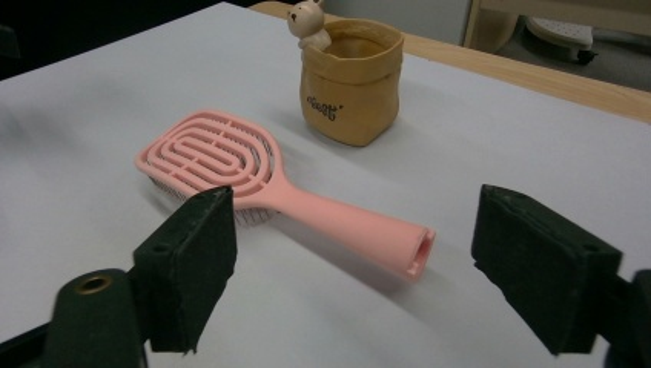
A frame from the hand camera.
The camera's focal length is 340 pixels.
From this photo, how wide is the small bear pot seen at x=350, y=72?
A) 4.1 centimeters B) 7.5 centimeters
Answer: B) 7.5 centimeters
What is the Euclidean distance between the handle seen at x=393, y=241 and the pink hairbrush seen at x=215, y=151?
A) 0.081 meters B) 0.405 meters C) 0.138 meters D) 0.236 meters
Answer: C) 0.138 meters
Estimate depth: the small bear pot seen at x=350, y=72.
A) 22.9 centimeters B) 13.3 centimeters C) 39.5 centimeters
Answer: A) 22.9 centimeters
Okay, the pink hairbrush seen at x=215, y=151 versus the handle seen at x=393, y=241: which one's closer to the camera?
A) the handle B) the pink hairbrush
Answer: A) the handle
